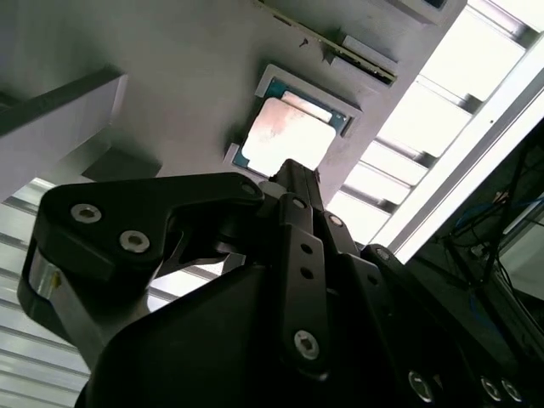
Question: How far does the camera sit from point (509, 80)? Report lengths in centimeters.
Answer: 18.6 centimeters

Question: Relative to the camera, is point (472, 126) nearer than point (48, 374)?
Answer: yes

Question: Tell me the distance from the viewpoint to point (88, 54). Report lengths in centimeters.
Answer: 18.1 centimeters

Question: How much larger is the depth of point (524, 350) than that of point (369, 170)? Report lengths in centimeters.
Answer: 57.2 centimeters

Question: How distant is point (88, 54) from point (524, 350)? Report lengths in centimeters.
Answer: 102.4 centimeters

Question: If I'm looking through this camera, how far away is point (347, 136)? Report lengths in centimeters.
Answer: 18.6 centimeters

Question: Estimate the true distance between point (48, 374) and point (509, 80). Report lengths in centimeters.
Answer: 48.0 centimeters

